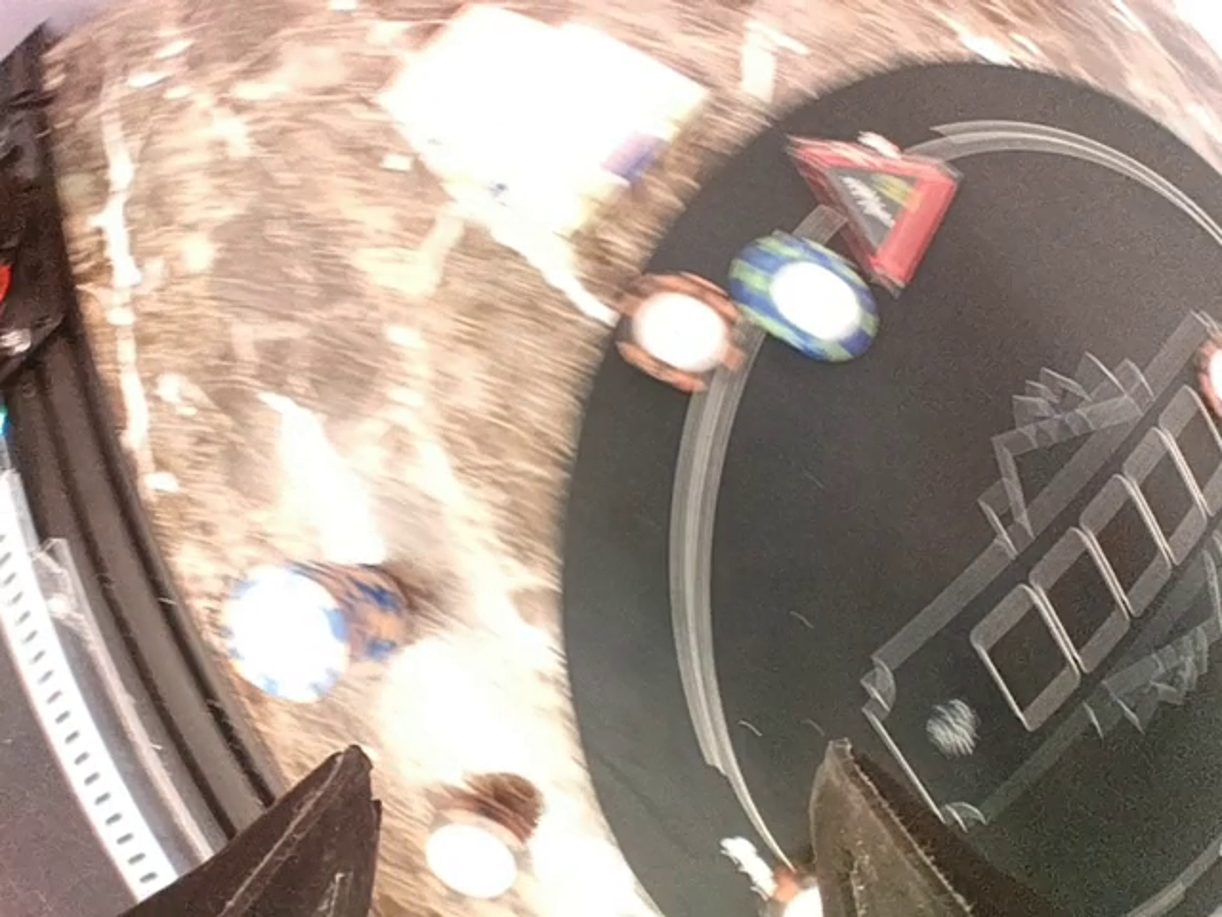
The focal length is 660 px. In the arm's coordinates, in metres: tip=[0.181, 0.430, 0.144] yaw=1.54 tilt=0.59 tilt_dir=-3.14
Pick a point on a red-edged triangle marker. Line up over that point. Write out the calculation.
Red-edged triangle marker: pixel (892, 199)
Going straight down, the gripper lands at: (607, 663)
Gap right in the picture ≈ 0.120 m
Gap up in the picture ≈ 0.177 m
Picture right, in the arm's axes = (cos(yaw), sin(yaw)) = (cos(1.54), sin(1.54)) = (0.031, 1.000)
Picture up, in the arm's axes = (-sin(yaw), cos(yaw)) = (-1.000, 0.031)
Move = gap right × picture right + gap up × picture up = 0.120 × (0.031, 1.000) + 0.177 × (-1.000, 0.031) = (-0.173, 0.125) m
Goal = tip + move = (0.181, 0.430) + (-0.173, 0.125) = (0.008, 0.555) m
Length of the move = √((-0.173)² + 0.125²) = 0.213 m
Already lined up (within 0.02 m)? 0.213 ≥ 0.02, so no
